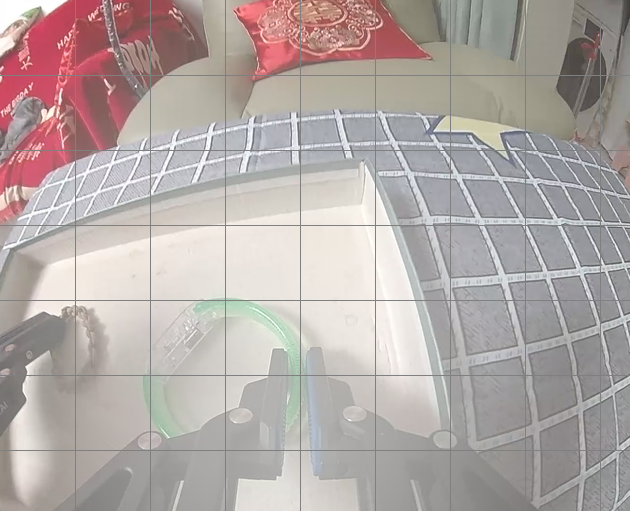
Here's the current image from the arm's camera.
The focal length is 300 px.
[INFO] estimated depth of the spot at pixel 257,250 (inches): 6
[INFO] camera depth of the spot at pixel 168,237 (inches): 7
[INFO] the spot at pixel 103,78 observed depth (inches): 19
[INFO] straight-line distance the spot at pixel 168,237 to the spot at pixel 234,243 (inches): 2
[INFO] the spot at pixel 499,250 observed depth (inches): 6
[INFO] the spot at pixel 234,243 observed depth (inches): 7
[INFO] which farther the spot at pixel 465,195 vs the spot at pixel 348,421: spot at pixel 465,195
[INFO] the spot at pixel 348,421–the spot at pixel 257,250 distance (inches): 4
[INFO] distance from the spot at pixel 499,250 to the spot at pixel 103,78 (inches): 32
